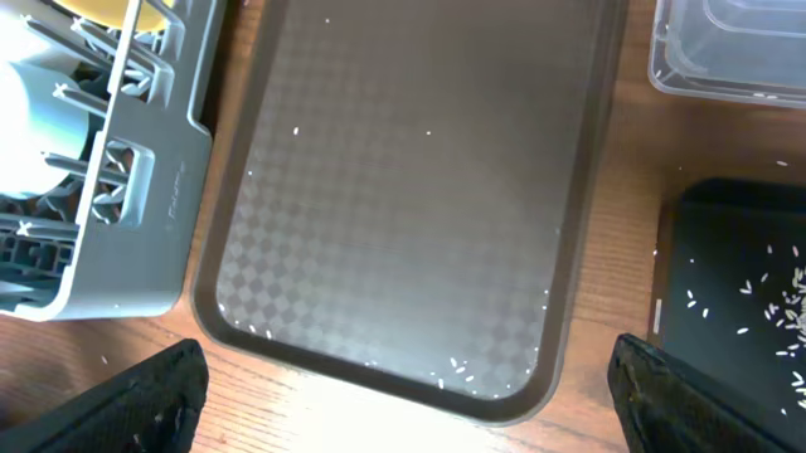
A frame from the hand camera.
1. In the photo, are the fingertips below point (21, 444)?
No.
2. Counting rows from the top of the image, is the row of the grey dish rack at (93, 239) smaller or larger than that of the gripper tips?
The row number is smaller for the grey dish rack at (93, 239).
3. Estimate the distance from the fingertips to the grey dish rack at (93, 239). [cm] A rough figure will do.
Right now, the grey dish rack at (93, 239) is 29 centimeters from the gripper tips.
